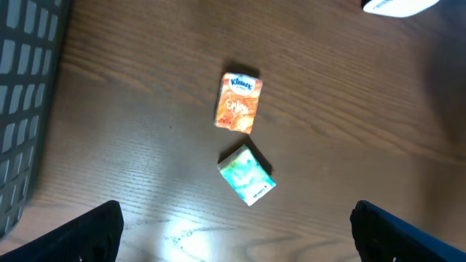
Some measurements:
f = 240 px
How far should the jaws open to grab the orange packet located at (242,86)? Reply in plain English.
The width across the orange packet located at (242,86) works out to 0.051 meters.
